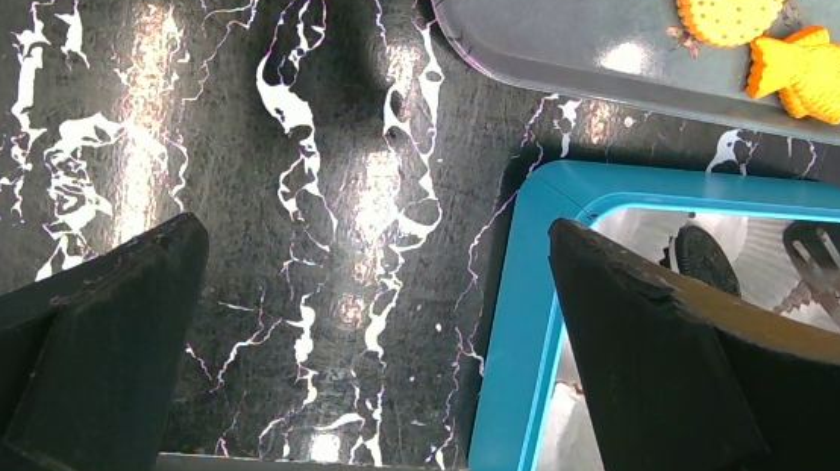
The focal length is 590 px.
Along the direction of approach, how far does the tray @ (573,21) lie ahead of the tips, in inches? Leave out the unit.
5.0
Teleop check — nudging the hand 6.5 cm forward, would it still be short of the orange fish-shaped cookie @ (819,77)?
Yep.
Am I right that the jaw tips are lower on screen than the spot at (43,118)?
Yep.
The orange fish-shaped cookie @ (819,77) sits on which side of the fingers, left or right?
right
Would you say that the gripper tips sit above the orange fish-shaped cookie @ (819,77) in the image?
Nope.
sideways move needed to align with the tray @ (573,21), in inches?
right 3.2
